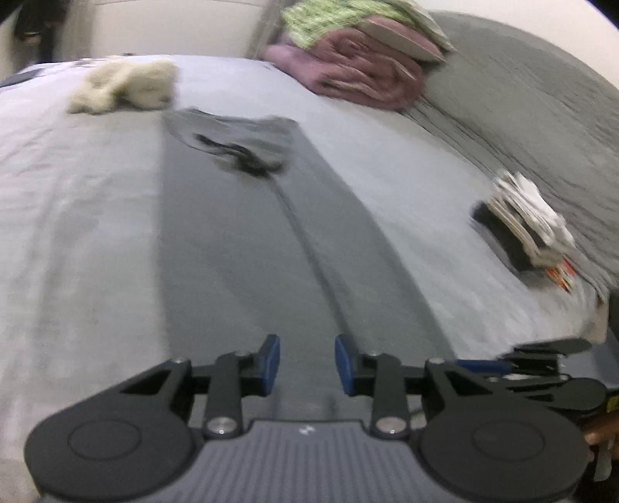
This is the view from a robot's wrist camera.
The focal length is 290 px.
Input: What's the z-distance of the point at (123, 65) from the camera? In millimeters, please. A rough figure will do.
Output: 439 millimeters
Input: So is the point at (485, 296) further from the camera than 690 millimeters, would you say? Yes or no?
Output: no
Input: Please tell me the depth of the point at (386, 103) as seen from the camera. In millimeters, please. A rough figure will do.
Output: 1010 millimeters
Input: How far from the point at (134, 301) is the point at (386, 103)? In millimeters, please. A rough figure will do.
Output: 1181 millimeters
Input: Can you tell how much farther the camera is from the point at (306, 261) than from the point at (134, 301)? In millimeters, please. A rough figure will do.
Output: 86 millimeters
